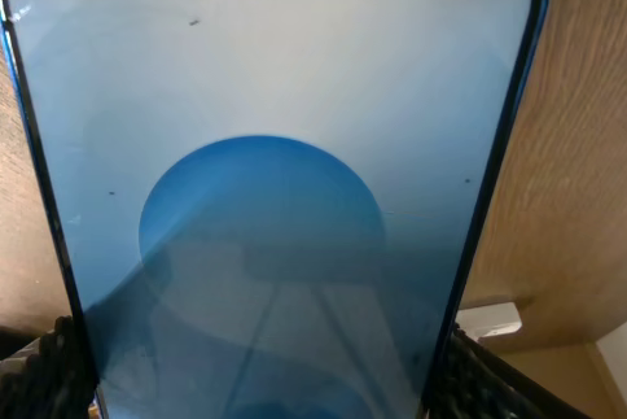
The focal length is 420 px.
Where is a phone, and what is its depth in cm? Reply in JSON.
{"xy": [267, 103], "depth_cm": 6.2}
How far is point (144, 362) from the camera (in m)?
0.09
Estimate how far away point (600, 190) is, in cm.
28.3
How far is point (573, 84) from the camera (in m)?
0.20
